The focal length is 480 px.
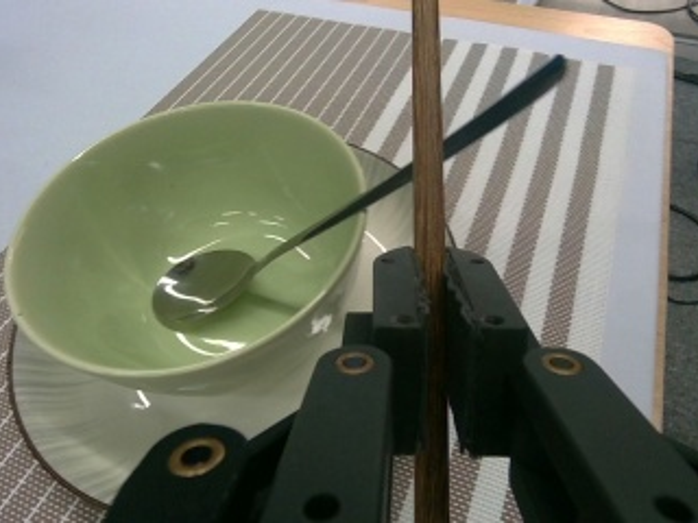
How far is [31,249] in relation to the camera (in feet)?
0.563

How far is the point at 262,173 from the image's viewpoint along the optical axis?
21.5 centimetres

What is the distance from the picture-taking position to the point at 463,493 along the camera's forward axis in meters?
0.171

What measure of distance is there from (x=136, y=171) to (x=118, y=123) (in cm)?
14.7

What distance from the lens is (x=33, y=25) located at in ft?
1.375

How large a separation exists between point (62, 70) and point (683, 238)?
1.145 m

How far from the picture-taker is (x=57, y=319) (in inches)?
6.43

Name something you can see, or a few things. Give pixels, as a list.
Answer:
- wooden chopstick (428, 131)

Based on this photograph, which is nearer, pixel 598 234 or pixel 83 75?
pixel 598 234

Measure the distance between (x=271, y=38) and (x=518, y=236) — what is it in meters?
0.258

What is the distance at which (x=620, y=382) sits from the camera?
7.43 inches

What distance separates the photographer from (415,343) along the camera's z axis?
7.1 cm

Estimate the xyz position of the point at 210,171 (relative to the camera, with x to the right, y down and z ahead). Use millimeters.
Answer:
(-61, -41, 217)

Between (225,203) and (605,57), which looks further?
(605,57)

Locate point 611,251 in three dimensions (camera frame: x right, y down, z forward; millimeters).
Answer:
(132, -5, 227)

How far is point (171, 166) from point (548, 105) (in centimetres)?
23.1

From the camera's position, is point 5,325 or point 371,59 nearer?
point 5,325

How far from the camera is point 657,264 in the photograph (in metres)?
0.221
